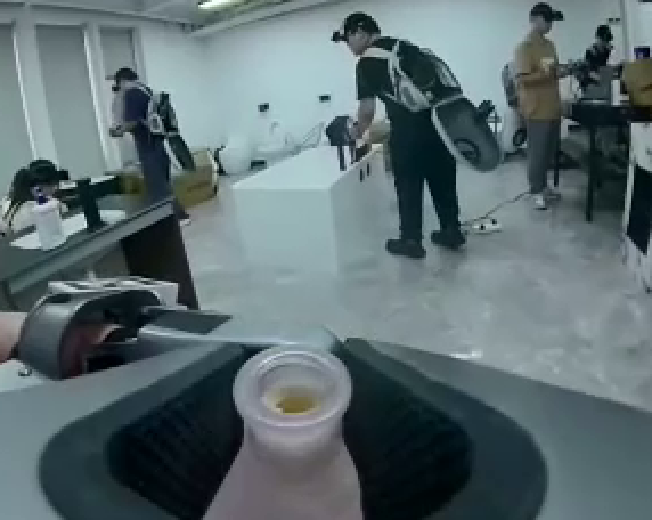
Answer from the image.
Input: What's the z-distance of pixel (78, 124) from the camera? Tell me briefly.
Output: Close to 3.65 meters.
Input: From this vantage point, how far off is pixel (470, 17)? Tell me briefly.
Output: Depth: 3.84 meters.
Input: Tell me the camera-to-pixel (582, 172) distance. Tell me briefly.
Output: Its depth is about 3.42 meters.
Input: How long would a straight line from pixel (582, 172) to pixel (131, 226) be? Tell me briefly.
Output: ~4.39 meters
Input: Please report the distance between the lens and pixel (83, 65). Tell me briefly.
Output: Looks like 3.48 meters.
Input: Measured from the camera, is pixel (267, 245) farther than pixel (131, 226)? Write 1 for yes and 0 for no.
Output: 1
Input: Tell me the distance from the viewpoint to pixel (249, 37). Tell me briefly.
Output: Close to 4.74 meters.
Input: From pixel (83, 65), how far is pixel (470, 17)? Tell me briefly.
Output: Approximately 5.48 meters.
